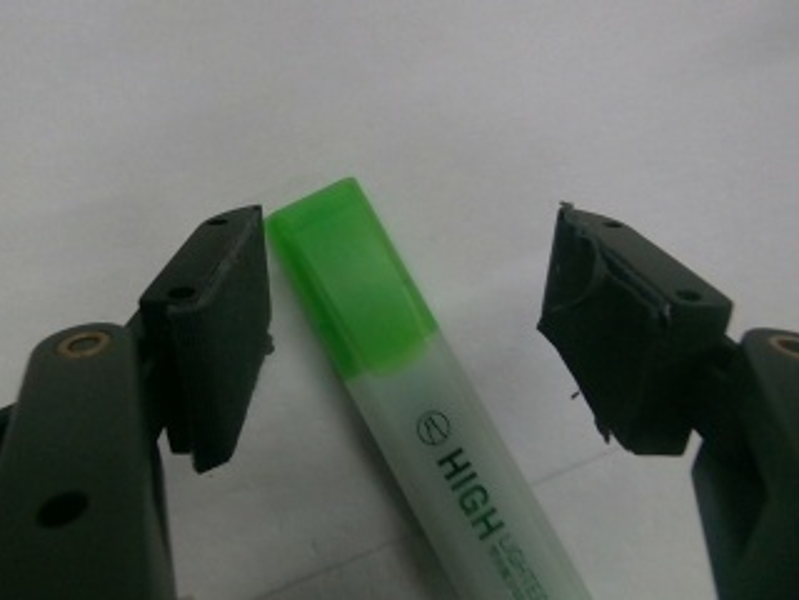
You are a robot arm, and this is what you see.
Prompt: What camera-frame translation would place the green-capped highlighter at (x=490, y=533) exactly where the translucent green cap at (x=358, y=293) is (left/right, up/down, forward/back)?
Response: left by 2.7 centimetres, up by 4.9 centimetres, forward by 0.2 centimetres

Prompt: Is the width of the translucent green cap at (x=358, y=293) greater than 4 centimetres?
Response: no

